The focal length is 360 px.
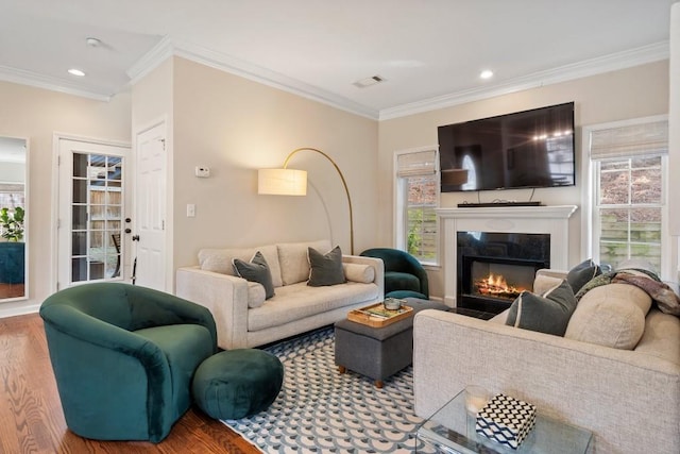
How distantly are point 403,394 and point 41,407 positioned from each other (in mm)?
2264

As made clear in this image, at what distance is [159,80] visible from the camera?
3.47 metres

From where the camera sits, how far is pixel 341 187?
4980 millimetres

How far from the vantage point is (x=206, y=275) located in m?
2.98

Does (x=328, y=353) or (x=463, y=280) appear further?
(x=463, y=280)

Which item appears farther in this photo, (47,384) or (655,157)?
(655,157)

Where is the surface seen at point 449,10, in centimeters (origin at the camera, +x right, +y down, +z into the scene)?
(85, -167, 275)

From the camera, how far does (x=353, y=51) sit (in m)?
3.44

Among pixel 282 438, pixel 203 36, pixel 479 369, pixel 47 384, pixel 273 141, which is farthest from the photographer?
pixel 273 141

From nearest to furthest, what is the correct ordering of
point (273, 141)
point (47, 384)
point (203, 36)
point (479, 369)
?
point (479, 369), point (47, 384), point (203, 36), point (273, 141)

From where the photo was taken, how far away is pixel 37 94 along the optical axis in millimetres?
4215

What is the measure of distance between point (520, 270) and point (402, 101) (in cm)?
267

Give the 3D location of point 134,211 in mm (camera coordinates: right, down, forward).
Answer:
(-2269, -176, 3949)

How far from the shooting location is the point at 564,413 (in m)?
1.36

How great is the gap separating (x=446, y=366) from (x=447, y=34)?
2782mm

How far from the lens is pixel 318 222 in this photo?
4.67m

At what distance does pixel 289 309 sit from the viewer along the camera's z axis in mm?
3049

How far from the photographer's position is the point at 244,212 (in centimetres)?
386

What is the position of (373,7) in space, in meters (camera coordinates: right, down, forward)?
(0.25, -1.66, 2.71)

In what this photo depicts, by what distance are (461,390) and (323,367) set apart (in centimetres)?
138

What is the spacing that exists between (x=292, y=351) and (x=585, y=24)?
12.1 feet

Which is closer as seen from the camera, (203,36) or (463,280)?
(203,36)

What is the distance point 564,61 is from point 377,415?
12.6ft
